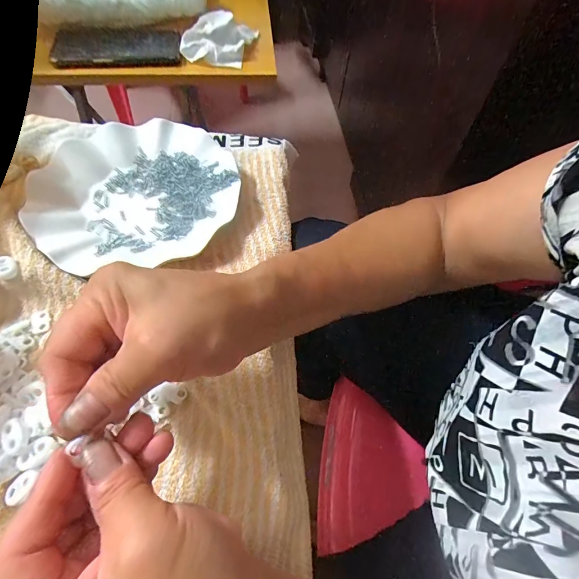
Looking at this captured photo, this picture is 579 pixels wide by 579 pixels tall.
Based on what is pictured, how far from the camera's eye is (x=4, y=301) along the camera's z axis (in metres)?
0.266

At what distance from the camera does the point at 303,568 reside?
0.746ft

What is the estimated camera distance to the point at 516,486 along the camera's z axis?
207mm

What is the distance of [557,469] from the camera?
188 millimetres

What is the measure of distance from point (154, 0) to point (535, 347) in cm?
61.4

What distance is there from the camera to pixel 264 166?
0.372 meters

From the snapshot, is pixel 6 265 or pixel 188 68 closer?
pixel 6 265

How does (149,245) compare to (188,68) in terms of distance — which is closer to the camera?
(149,245)

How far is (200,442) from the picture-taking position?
0.231m

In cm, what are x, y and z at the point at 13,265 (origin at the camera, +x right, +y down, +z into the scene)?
(-20.9, -1.8, 26.2)

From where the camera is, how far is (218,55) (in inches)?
18.79

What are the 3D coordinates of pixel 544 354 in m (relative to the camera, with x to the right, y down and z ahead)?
(0.142, 0.036, 0.192)

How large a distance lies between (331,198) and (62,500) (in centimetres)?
108.7

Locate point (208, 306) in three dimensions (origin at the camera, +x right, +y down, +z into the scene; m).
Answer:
(-0.037, 0.008, 0.161)

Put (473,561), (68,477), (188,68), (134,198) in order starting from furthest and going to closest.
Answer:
(188,68) → (134,198) → (473,561) → (68,477)

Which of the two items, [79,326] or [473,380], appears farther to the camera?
[473,380]

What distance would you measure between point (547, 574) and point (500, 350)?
0.113m

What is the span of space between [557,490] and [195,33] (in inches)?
24.47

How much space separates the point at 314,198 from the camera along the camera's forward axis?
3.659 ft

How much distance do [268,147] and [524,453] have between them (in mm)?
351

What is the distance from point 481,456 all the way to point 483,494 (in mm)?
23

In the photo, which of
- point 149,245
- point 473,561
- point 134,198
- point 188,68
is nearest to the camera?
point 473,561

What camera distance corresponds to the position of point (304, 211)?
1.121 meters
